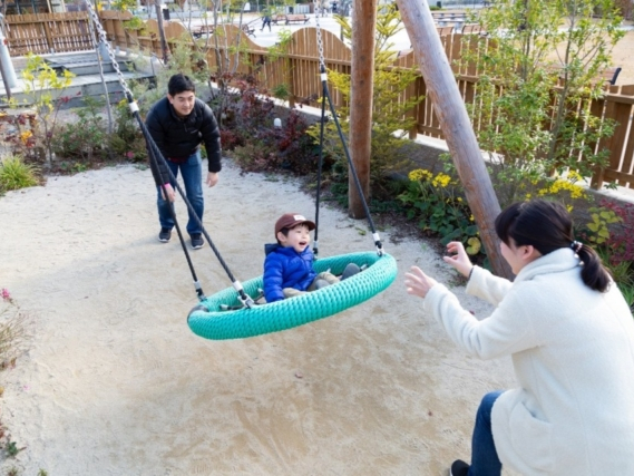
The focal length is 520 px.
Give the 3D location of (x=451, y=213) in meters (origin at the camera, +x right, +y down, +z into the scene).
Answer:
(1.28, -0.23, 4.99)

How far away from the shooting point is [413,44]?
11.8 feet

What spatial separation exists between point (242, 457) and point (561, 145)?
11.5 feet

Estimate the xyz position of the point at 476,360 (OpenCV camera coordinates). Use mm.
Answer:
(982, 756, 3248)

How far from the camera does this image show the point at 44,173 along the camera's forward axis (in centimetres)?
720

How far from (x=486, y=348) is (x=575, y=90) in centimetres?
338

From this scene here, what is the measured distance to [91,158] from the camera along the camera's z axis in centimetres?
762

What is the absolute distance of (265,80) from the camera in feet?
27.2

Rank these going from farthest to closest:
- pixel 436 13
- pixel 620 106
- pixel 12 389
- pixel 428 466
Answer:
pixel 436 13, pixel 620 106, pixel 12 389, pixel 428 466

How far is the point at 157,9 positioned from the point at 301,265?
7.90m

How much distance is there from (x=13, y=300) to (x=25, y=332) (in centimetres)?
58

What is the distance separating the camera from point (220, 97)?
326 inches

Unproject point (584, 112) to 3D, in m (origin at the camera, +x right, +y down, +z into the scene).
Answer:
(2.09, -0.98, 4.13)

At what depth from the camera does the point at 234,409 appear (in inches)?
114

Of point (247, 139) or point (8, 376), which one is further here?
point (247, 139)

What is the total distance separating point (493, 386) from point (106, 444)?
6.98 feet

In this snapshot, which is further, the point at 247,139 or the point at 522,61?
the point at 247,139

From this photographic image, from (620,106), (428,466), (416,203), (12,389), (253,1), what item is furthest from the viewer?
(253,1)

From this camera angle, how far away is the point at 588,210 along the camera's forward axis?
4.10m

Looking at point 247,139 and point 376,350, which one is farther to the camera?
point 247,139

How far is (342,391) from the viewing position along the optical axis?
3.01 m

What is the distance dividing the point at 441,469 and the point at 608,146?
10.4 ft

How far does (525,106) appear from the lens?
4074 mm
